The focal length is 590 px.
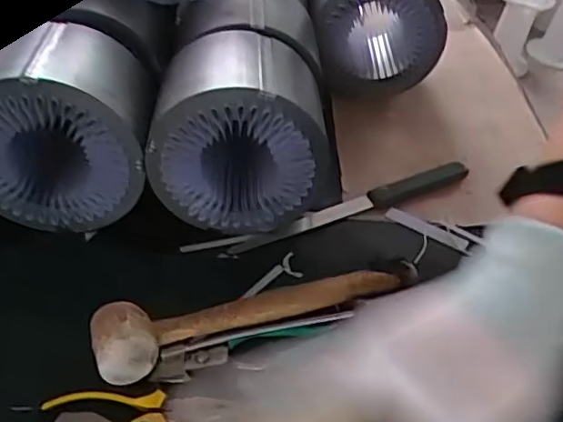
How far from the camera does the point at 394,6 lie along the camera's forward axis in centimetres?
67.6

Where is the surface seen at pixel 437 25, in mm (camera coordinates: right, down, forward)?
(184, -220, 696)

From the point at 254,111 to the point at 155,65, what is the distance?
17.6 centimetres

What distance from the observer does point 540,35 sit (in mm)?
2472

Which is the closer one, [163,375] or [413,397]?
[413,397]

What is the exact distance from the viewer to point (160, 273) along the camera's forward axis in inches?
20.45

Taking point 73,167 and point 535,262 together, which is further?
point 73,167

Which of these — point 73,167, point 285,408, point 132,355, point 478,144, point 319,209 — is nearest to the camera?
point 285,408

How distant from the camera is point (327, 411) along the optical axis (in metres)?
0.230

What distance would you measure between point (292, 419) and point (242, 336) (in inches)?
9.18

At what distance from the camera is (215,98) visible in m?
0.459

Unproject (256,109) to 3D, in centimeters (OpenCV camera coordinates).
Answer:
(-2.0, -8.0, 46.6)

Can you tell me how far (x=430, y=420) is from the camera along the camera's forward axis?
23.2cm

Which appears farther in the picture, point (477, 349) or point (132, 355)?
point (132, 355)

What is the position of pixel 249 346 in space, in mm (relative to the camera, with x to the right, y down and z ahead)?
(-25, 106, 462)

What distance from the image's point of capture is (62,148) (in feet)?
1.591

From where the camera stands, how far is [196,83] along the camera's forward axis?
47.1 centimetres

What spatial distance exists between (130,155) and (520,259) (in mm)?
342

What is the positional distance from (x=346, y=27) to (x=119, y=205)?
34.9 centimetres

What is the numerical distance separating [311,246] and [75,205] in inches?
8.63

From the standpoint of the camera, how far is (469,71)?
2.403 feet

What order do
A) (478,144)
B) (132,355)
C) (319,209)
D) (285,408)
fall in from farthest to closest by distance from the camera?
1. (478,144)
2. (319,209)
3. (132,355)
4. (285,408)

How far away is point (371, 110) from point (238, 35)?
24.9 cm
